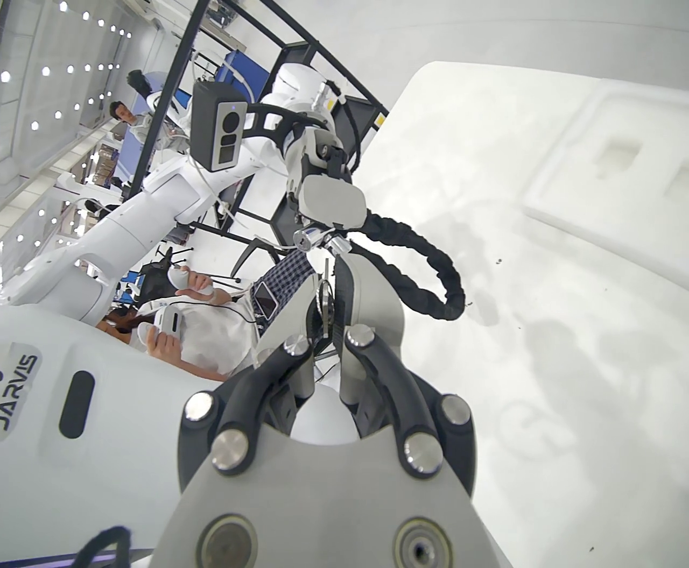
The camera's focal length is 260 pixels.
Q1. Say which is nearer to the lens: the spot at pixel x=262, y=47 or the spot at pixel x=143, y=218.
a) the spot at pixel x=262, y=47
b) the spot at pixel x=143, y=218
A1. b

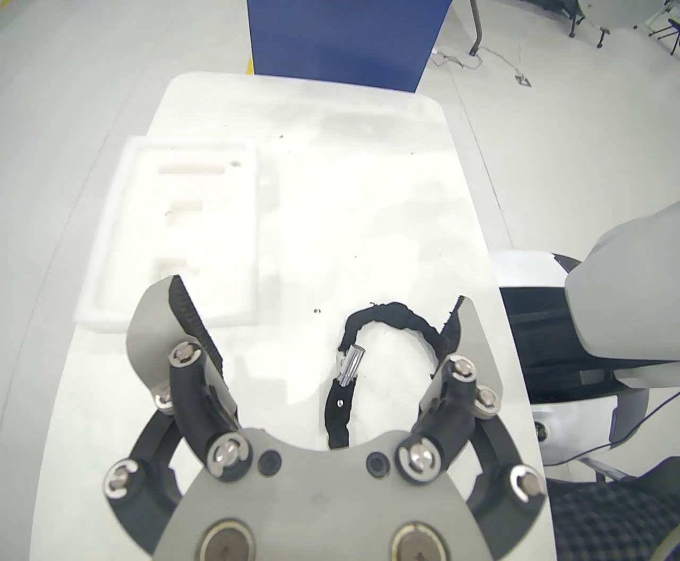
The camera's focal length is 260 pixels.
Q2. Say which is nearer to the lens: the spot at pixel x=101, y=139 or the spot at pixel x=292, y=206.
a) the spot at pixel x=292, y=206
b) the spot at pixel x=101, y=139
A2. a

